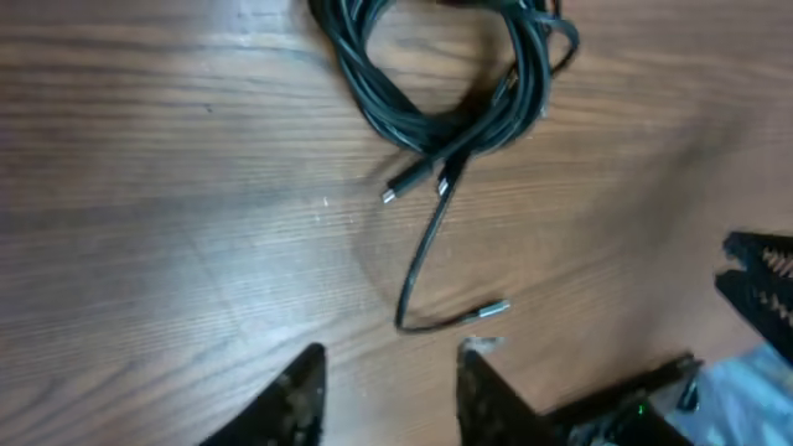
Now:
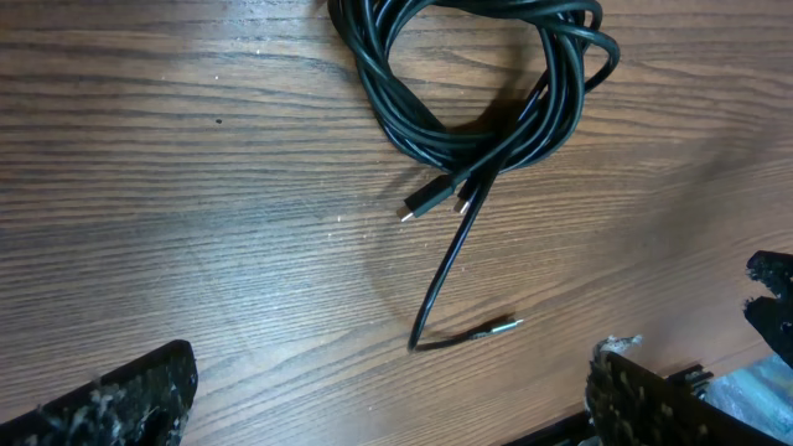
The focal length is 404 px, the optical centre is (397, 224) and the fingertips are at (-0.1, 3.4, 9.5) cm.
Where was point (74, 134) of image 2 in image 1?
[76, 122]
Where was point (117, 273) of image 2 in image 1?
[116, 255]
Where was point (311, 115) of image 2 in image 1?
[297, 104]
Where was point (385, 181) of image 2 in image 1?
[369, 167]
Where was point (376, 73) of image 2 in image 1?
[354, 61]
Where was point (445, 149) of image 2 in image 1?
[424, 134]
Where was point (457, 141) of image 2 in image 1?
[435, 127]
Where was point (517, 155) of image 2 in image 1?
[492, 138]
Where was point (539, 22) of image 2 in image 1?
[504, 11]
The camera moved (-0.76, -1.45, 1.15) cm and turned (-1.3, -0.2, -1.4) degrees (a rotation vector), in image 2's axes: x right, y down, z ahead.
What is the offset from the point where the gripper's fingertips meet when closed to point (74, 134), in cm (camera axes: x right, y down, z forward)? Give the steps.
Same point in image 1: (76, 122)
Lens distortion: small
With the camera's turn undone = (76, 122) rotated by (1.3, 0.2, 1.4) degrees = (79, 105)
Parallax in y = 105 - 134 = -29 px
Pixels from centre = 105 - 224 = -119 px
Depth = (focal length * move down - pixels from centre * move ahead) / parallax = (404 * (-1.45) - (-119) * 1.15) / (-29) = (-585.8 - (-136.85)) / (-29) = -448.95 / (-29) = 15.5 cm
Right of the camera = (x - centre x) * depth / focal length = (74 - 397) * 15.5 / 404 = -12.4 cm
Down from the camera = (y - centre y) * depth / focal length = (134 - 224) * 15.5 / 404 = -3.5 cm
From the fingertips = (right, down, depth) - fingertips = (-12.4, -3.5, 15.5) - (-0.1, 3.4, 9.5) = (-12.3, -6.9, 6.0) cm
Would closing now pinch that exact spot? no
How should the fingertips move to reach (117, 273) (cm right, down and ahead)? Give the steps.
Same point in image 1: (116, 255)
Lens distortion: small
With the camera's turn undone = (116, 255) rotated by (1.3, 0.2, 1.4) degrees = (118, 239)
Parallax in y = 239 - 273 = -34 px
Pixels from centre = 239 - 224 = 15 px
Depth = (focal length * move down - pixels from centre * move ahead) / parallax = (404 * (-1.45) - 15 * 1.15) / (-34) = (-585.8 - 17.25) / (-34) = -603.05 / (-34) = 17.7 cm
Right of the camera = (x - centre x) * depth / focal length = (117 - 397) * 17.7 / 404 = -12.3 cm
Down from the camera = (y - centre y) * depth / focal length = (273 - 224) * 17.7 / 404 = 2.1 cm
From the fingertips = (right, down, depth) - fingertips = (-12.3, 2.1, 17.7) - (-0.1, 3.4, 9.5) = (-12.2, -1.3, 8.2) cm
Would closing now pinch that exact spot? no
